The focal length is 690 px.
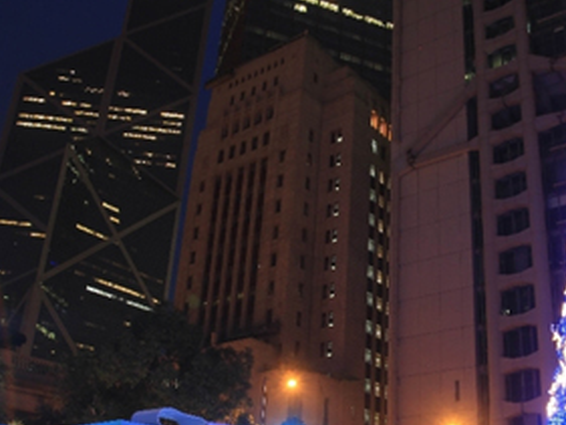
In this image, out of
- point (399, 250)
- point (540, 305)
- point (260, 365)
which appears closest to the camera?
point (540, 305)

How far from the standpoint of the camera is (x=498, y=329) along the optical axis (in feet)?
156

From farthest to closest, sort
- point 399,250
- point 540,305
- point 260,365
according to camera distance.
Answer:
point 260,365
point 399,250
point 540,305

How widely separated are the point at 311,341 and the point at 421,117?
29.9 m

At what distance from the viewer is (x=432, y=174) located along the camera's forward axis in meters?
57.6

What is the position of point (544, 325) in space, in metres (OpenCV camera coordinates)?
(17.93, 7.73, 44.75)

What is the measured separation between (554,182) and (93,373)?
113 feet

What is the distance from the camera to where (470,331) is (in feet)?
162

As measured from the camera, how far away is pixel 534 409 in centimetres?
4354

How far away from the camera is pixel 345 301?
261ft

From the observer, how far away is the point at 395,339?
53.4 metres

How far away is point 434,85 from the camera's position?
60.8m

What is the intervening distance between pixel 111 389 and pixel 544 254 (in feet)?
98.3

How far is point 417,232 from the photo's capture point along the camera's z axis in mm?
55952

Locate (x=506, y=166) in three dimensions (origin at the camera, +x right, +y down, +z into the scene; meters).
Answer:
(17.50, -3.69, 52.26)

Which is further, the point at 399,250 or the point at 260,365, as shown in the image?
the point at 260,365

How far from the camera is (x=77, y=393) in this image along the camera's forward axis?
36785 millimetres

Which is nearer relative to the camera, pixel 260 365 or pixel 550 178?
pixel 550 178

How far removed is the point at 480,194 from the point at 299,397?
28.8 meters

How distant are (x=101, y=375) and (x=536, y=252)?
98.2ft

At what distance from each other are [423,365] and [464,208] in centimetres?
1298

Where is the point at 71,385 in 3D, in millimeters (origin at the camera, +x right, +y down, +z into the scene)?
(-10563, 8946, 37333)
